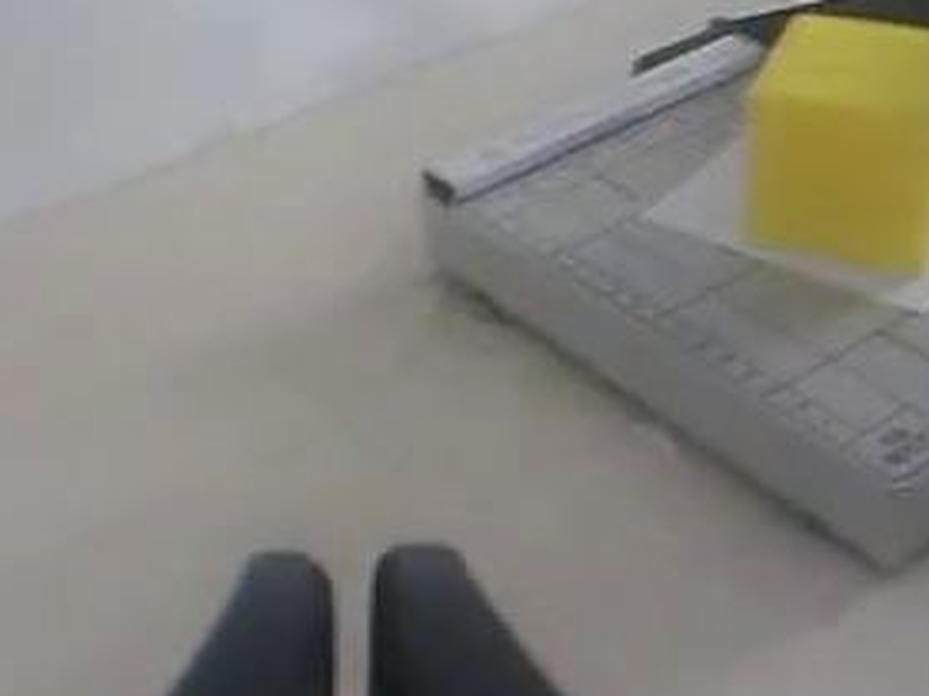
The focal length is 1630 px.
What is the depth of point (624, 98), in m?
0.658
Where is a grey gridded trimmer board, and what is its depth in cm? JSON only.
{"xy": [880, 417], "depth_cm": 49.6}
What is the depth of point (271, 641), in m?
0.099
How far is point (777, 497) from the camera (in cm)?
52.6
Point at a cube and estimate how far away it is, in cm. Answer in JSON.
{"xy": [860, 114], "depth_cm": 53.5}
